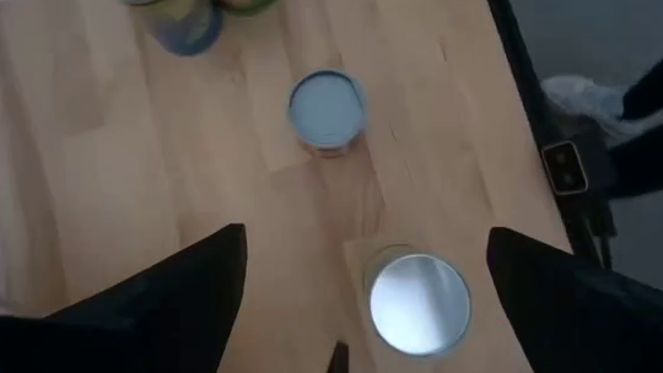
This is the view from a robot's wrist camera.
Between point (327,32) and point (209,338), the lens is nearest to point (209,338).
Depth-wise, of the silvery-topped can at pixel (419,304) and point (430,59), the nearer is the silvery-topped can at pixel (419,304).
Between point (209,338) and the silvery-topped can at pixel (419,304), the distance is 19.9 centimetres.
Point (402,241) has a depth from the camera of 35.6 centimetres.
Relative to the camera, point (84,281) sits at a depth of 35.9 centimetres.
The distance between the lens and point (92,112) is 37.5 centimetres.
